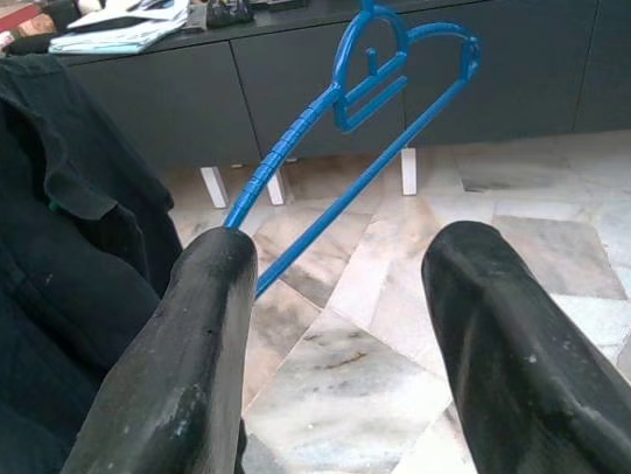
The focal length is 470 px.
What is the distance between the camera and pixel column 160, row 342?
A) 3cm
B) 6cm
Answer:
B
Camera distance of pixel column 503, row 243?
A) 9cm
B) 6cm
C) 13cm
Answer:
A
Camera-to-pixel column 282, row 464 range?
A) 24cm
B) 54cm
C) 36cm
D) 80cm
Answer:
D
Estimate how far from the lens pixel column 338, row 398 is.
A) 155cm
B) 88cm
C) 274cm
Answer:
B
